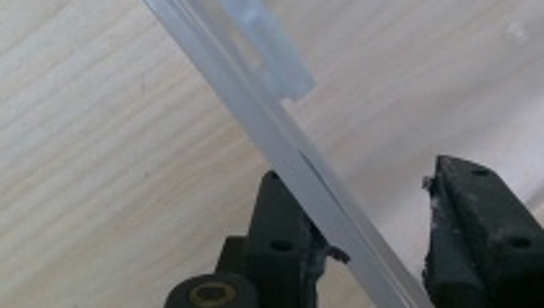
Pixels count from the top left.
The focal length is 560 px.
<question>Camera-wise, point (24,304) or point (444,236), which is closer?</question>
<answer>point (444,236)</answer>
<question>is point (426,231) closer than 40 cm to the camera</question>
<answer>yes</answer>
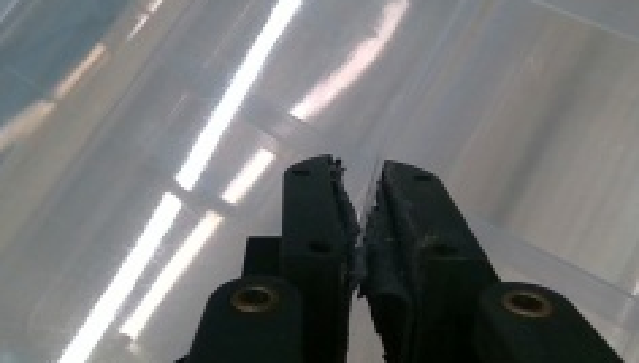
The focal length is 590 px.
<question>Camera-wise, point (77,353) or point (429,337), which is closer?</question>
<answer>point (429,337)</answer>
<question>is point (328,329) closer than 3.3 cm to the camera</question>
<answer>no</answer>
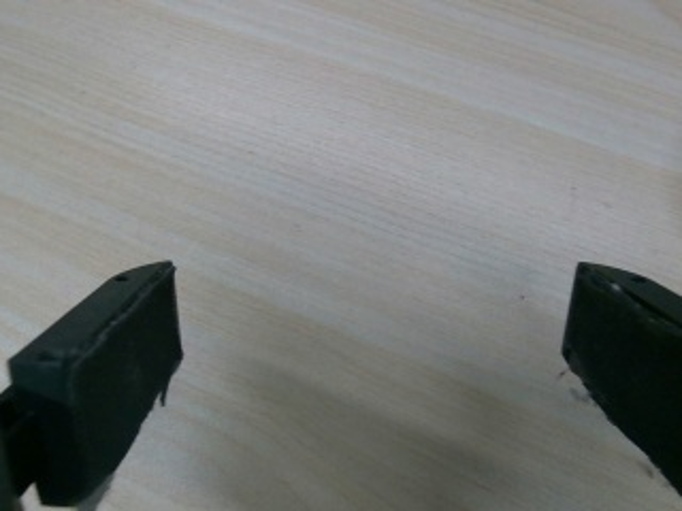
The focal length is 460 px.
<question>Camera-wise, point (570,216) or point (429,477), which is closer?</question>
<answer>point (429,477)</answer>
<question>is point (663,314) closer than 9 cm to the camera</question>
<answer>yes</answer>
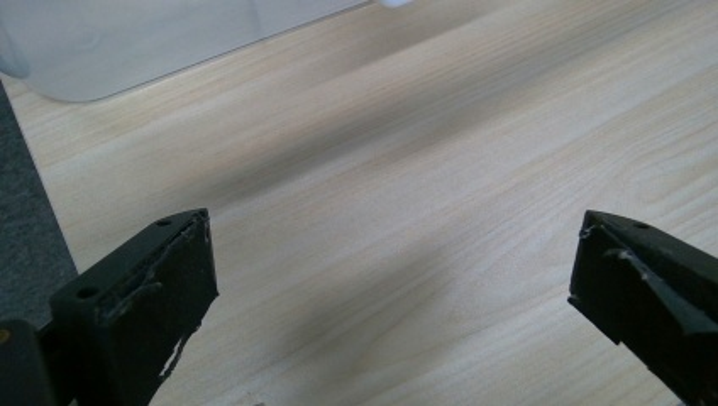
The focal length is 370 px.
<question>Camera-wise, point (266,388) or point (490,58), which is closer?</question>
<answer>point (266,388)</answer>
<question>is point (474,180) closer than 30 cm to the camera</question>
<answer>yes</answer>
